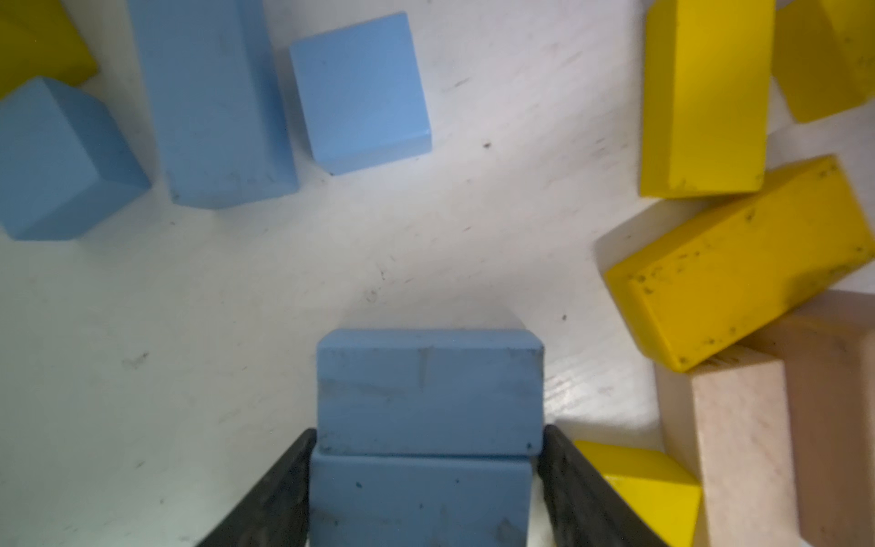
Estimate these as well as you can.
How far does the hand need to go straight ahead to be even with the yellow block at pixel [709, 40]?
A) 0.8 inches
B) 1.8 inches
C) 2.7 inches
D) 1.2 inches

D

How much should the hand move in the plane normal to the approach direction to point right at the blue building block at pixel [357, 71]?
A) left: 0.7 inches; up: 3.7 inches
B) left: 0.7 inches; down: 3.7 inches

A

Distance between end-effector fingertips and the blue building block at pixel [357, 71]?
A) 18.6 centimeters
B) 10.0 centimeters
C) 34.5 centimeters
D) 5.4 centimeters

B

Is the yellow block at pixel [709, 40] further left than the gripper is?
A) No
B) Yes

A

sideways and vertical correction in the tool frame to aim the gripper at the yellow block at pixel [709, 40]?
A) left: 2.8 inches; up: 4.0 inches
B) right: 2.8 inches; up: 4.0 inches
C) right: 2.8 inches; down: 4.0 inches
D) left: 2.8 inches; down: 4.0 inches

B

